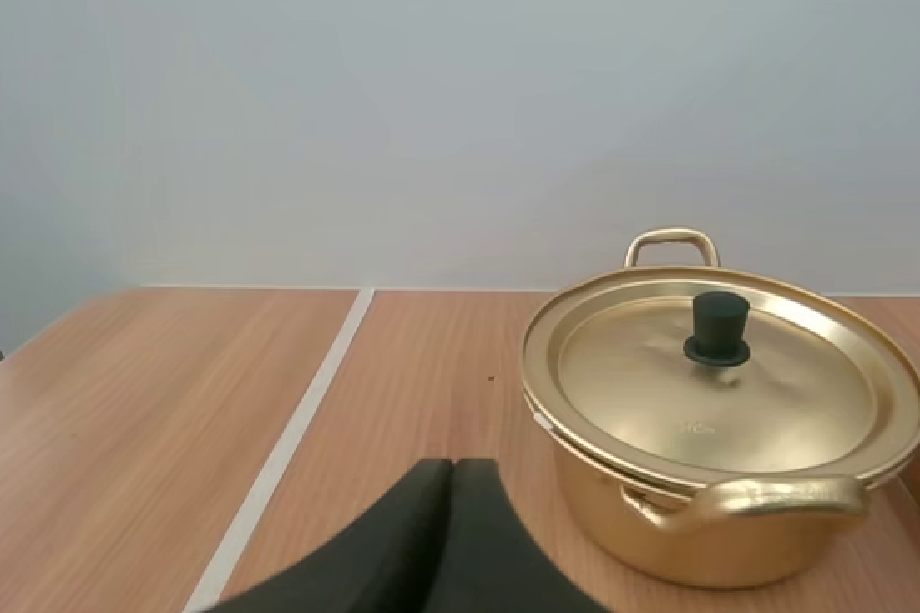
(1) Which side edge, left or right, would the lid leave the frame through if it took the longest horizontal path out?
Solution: left
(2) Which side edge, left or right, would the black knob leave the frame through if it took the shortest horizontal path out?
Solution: right
